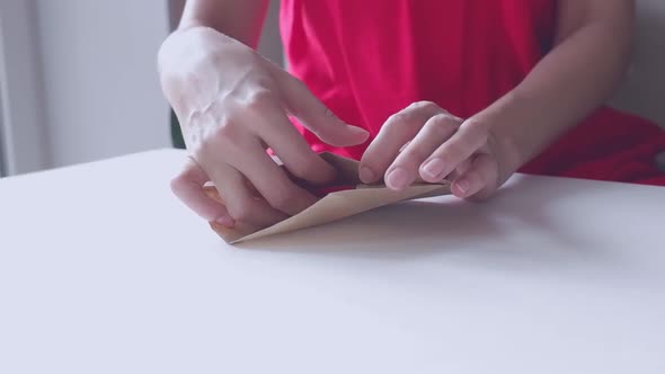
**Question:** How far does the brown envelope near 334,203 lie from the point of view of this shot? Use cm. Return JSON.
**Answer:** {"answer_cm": 61.7}

